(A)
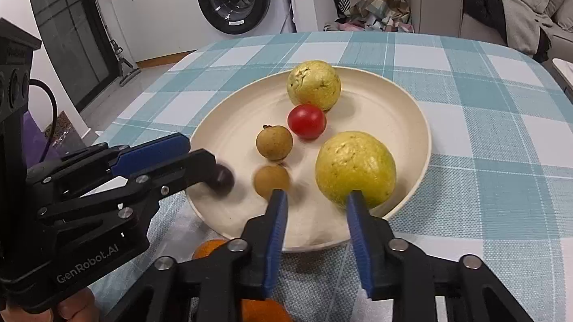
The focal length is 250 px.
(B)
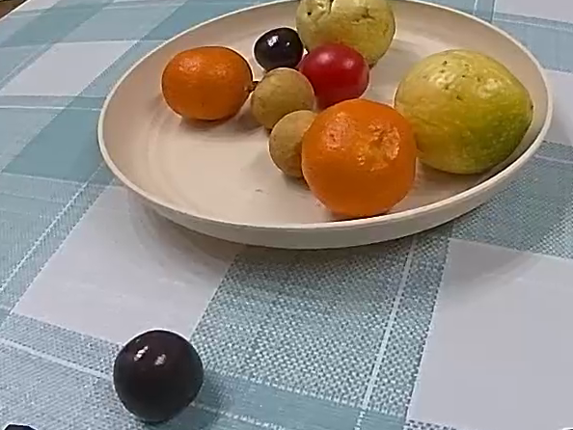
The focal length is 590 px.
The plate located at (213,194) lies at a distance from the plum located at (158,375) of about 0.10 metres.
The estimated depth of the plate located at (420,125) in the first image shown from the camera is 0.18 metres.
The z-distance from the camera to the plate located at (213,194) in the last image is 0.24 metres.
